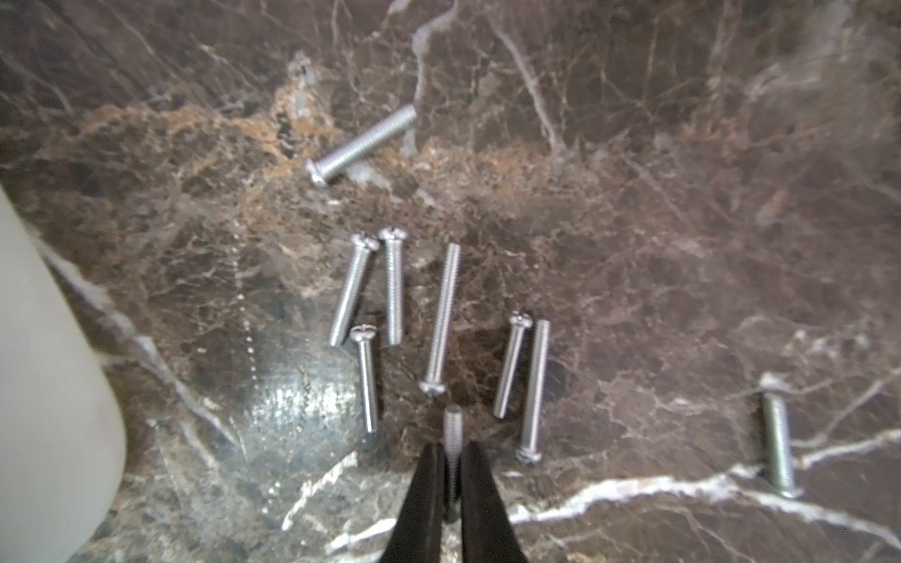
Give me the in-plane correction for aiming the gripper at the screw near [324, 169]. left by 34 millimeters, up by 75 millimeters
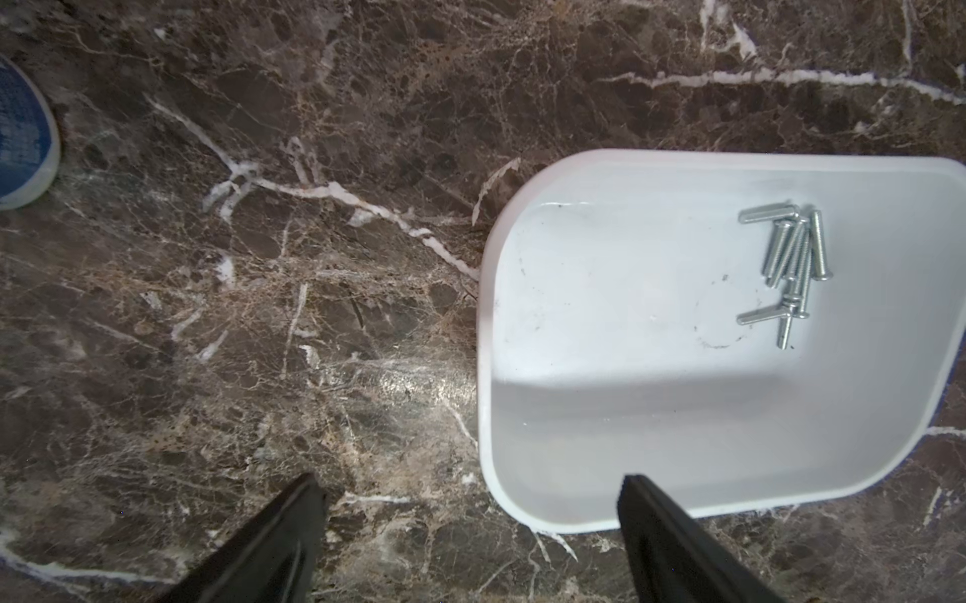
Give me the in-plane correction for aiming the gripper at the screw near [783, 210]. right by 192 millimeters, up by 41 millimeters
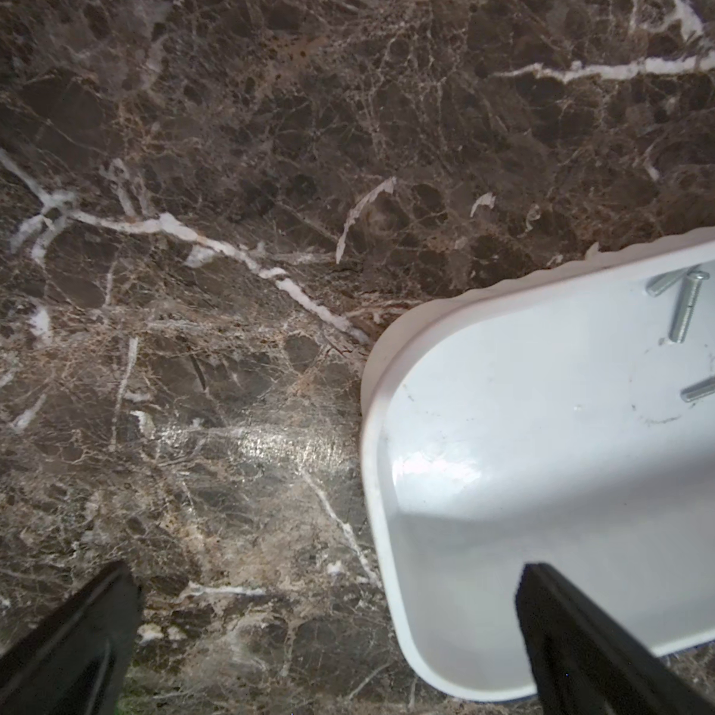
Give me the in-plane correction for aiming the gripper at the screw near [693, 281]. right by 180 millimeters, up by 30 millimeters
